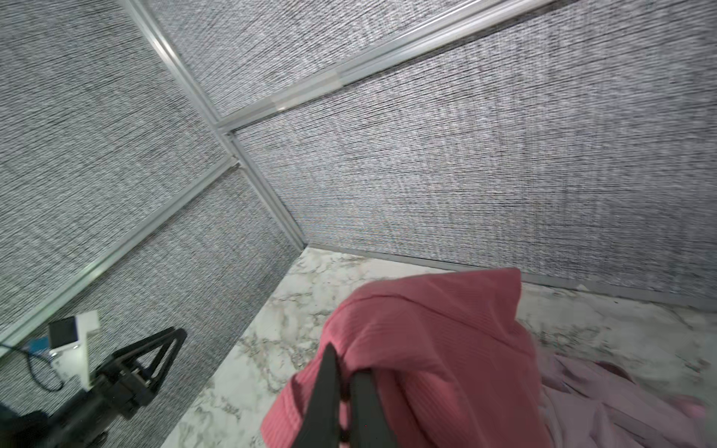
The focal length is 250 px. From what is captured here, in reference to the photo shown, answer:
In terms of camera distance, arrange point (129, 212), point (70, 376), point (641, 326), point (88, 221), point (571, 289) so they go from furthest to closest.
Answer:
point (129, 212) → point (88, 221) → point (571, 289) → point (641, 326) → point (70, 376)

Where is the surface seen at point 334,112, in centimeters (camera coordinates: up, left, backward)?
(20.4, 3.1, -53.3)

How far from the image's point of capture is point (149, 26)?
60.1 cm

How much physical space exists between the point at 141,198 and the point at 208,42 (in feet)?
1.27

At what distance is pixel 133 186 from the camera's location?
617 mm

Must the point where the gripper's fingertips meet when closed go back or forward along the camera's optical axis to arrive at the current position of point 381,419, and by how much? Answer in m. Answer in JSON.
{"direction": "back", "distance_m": 0.033}

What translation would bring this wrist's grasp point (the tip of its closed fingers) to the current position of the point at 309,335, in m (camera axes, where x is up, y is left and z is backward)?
(-0.242, 0.103, -0.561)

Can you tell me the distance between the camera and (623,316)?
40.7 cm

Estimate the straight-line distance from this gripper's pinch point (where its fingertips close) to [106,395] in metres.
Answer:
0.40

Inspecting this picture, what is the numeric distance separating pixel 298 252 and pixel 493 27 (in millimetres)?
869

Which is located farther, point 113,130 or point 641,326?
point 113,130

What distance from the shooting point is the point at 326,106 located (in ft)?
1.74

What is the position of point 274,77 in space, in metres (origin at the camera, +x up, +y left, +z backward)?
(0.280, 0.161, -0.545)

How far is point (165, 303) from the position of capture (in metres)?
0.68

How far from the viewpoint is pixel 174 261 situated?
0.69m

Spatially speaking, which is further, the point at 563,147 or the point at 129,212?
the point at 129,212

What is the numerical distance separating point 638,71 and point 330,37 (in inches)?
16.26

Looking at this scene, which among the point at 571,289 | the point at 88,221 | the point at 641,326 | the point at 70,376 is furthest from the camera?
the point at 88,221

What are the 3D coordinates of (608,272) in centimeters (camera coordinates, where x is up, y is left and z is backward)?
(-9.6, -46.7, -45.0)

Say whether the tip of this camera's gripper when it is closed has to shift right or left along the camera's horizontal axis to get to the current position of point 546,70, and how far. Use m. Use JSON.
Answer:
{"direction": "right", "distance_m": 0.257}

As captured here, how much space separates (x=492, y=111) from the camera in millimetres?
386

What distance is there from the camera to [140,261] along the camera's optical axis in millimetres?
631

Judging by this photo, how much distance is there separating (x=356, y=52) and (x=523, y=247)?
1.573 ft

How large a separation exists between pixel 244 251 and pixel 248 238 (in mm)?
43

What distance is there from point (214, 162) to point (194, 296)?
1.228 feet

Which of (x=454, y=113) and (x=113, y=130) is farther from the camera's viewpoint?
(x=113, y=130)

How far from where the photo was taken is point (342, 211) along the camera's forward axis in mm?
755
